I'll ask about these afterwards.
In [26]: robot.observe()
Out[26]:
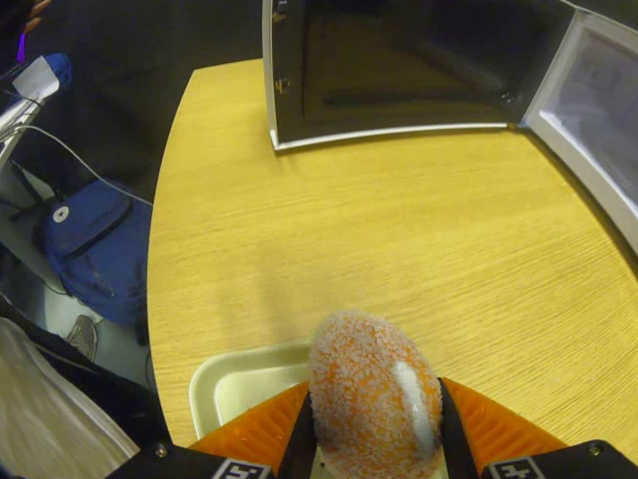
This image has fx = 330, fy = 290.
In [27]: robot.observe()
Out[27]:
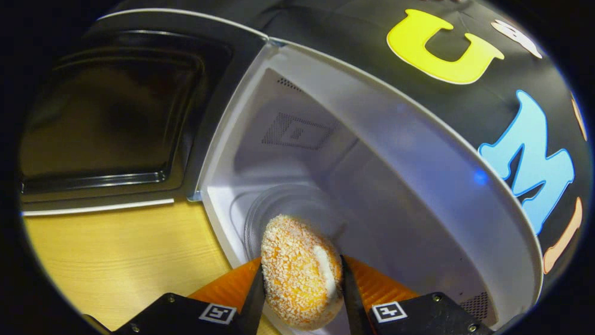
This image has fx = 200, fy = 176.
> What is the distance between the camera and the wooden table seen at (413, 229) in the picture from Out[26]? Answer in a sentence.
Seen from the camera, the wooden table seen at (413, 229) in the picture from Out[26] lies at a depth of 26.7 centimetres.
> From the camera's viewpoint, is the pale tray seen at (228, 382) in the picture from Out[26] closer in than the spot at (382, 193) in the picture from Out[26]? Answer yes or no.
Yes
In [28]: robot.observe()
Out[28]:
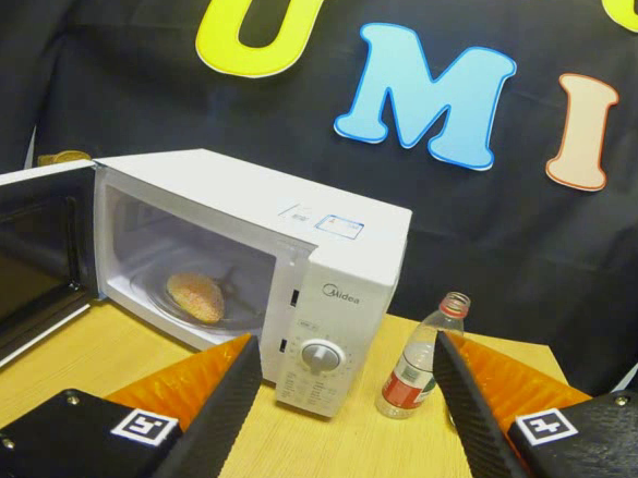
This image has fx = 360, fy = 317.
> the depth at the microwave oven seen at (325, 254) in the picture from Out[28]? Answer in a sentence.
The microwave oven seen at (325, 254) in the picture from Out[28] lies at roughly 31.5 centimetres from the camera.
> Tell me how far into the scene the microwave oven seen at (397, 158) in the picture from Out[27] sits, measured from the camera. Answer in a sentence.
The range from the camera to the microwave oven seen at (397, 158) in the picture from Out[27] is 7.6 centimetres.
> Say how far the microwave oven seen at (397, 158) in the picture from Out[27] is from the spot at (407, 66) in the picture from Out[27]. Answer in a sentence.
In the real scene, the microwave oven seen at (397, 158) in the picture from Out[27] and the spot at (407, 66) in the picture from Out[27] are separated by 54.3 centimetres, point to point.
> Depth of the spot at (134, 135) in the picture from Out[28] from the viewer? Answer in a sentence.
The picture puts the spot at (134, 135) in the picture from Out[28] at a depth of 82.7 centimetres.
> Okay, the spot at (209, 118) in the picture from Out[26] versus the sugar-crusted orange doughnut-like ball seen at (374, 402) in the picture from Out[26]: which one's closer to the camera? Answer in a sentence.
Of the spot at (209, 118) in the picture from Out[26] and the sugar-crusted orange doughnut-like ball seen at (374, 402) in the picture from Out[26], the camera is closer to the sugar-crusted orange doughnut-like ball seen at (374, 402) in the picture from Out[26].
